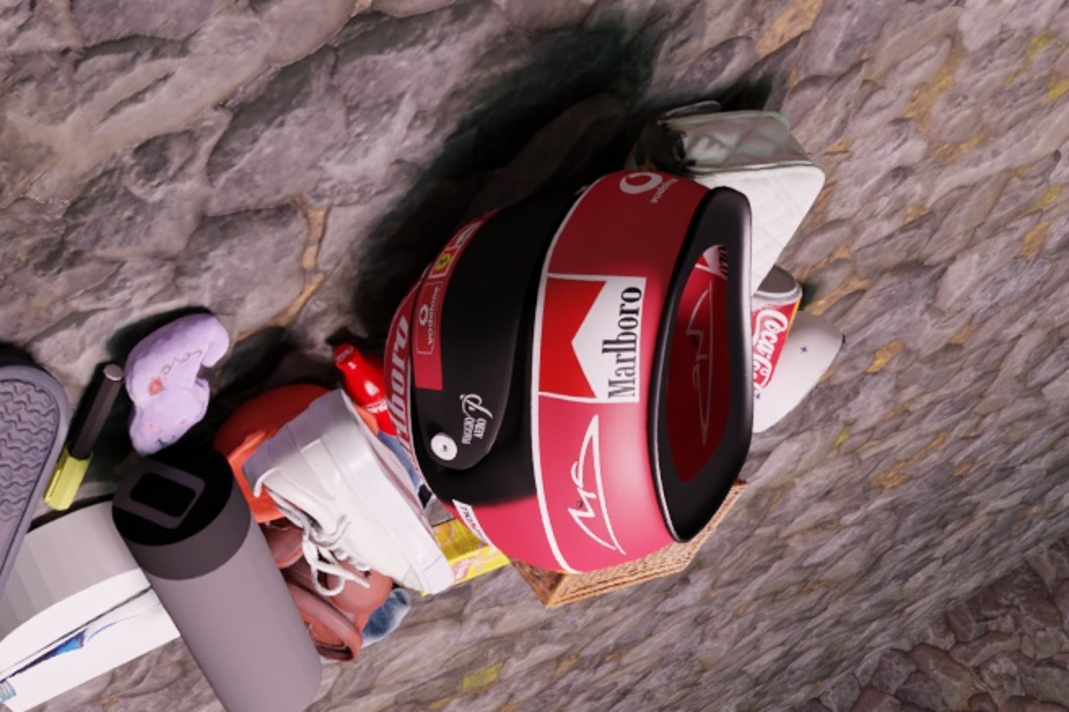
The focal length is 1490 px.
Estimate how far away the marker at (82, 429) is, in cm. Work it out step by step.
Edge pixels: (116, 364), (53, 512)
Physical span parallel to the image plane ≈ 10.2 cm
Apparent span = √((116 − 53)² + (512 − 364)²) = 161 px
Distance from the camera = focal length × physical span ÷ apparent span = 1490 × 10.2 ÷ 161 = 94.4 cm
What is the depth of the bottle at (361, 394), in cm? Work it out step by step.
Edge pixels: (350, 344), (385, 435)
Physical span parallel to the image plane ≈ 6.8 cm
Apparent span = √((385 − 350)² + (435 − 344)²) = 97 px
Distance from the camera = focal length × physical span ÷ apparent span = 1490 × 6.8 ÷ 97 = 104.5 cm
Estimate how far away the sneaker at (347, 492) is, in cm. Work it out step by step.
Edge pixels: (298, 414), (432, 595)
Physical span parallel to the image plane ≈ 15.7 cm
Apparent span = √((432 − 298)² + (595 − 414)²) = 225 px
Distance from the camera = focal length × physical span ÷ apparent span = 1490 × 15.7 ÷ 225 = 104.0 cm
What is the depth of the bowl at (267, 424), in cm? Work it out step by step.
Edge pixels: (340, 390), (257, 521)
Physical span parallel to the image plane ≈ 10.9 cm
Apparent span = √((340 − 257)² + (521 − 390)²) = 155 px
Distance from the camera = focal length × physical span ÷ apparent span = 1490 × 10.9 ÷ 155 = 104.8 cm
